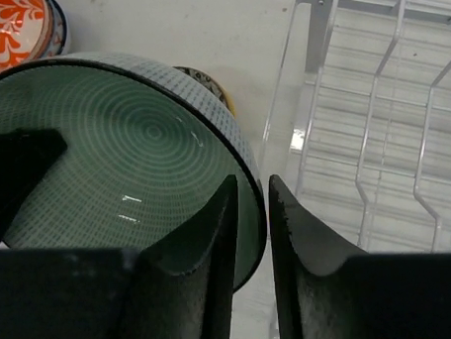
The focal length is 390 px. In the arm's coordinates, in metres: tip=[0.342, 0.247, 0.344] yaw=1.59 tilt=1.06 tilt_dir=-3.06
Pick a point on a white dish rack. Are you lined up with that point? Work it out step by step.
White dish rack: at (415, 127)
Spot straight below the gripper: (254, 175)
Error right in the image: about 0.157 m
Error up in the image: about 0.078 m
Image right, in the arm's axes = (cos(yaw), sin(yaw)) = (cos(1.59), sin(1.59)) = (-0.019, 1.000)
Image up, in the arm's axes = (-sin(yaw), cos(yaw)) = (-1.000, -0.019)
Move = error right * image right + error up * image up = 0.157 * (-0.019, 1.000) + 0.078 * (-1.000, -0.019) = (-0.081, 0.156) m
New position = tip + move = (0.342, 0.247) + (-0.081, 0.156) = (0.261, 0.403) m
Length of the move = sqrt((-0.081)^2 + 0.156^2) = 0.176 m
Lined up (within 0.02 m)? 0.176 >= 0.02, so no
